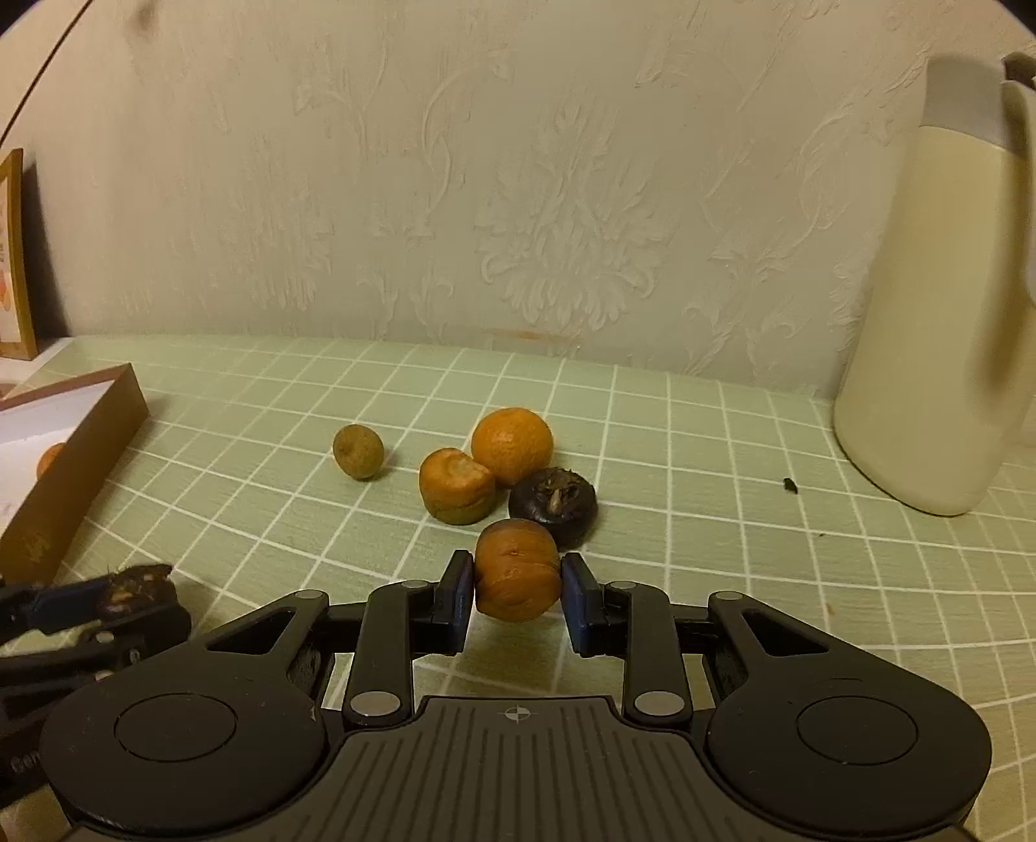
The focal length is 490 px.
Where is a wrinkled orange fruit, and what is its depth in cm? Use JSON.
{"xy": [517, 578], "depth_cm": 12.8}
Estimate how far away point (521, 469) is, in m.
0.226
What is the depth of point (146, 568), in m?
0.154
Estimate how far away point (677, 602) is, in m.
0.186
